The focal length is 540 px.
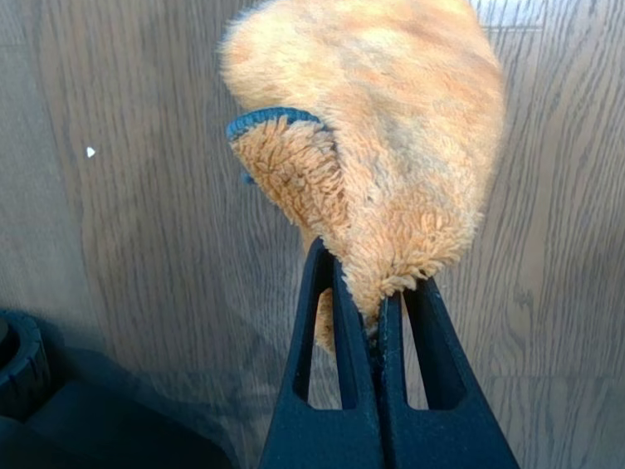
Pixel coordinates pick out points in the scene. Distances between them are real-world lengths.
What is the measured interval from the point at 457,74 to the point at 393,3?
0.042 meters

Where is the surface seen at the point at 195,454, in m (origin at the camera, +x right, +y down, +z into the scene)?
(-0.111, 0.207, 0.493)

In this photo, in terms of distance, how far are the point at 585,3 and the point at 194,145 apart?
308 mm

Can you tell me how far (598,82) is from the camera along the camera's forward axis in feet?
1.312

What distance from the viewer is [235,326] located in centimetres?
50.5

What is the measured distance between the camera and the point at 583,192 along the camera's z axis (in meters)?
0.435

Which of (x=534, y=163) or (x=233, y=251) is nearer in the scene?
(x=534, y=163)

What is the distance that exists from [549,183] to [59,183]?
0.408 metres

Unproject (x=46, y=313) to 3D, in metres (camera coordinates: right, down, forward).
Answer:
(-0.258, 0.076, 0.511)

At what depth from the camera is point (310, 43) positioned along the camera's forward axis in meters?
0.179

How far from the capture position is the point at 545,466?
0.557m

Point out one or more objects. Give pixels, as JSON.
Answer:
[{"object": "cloth", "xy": [380, 119]}]

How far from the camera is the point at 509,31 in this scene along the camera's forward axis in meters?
0.389

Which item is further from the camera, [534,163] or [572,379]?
[572,379]

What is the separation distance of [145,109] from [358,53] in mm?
293

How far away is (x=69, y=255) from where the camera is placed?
19.06 inches

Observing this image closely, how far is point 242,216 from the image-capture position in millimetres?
458

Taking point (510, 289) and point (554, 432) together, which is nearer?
point (510, 289)
